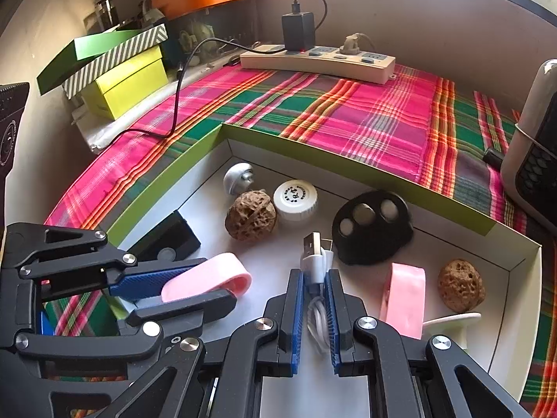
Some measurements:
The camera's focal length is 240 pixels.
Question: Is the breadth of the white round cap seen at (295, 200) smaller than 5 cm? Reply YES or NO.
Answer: YES.

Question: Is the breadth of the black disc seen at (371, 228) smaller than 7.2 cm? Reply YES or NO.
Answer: YES.

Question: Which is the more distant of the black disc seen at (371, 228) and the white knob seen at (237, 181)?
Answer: The more distant is the white knob.

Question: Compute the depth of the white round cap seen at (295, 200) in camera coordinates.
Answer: The white round cap seen at (295, 200) sits about 14.1 cm away.

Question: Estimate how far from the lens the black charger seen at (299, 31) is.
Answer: Depth: 29.0 cm.

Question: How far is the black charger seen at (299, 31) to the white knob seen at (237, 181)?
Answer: About 29.5 cm.

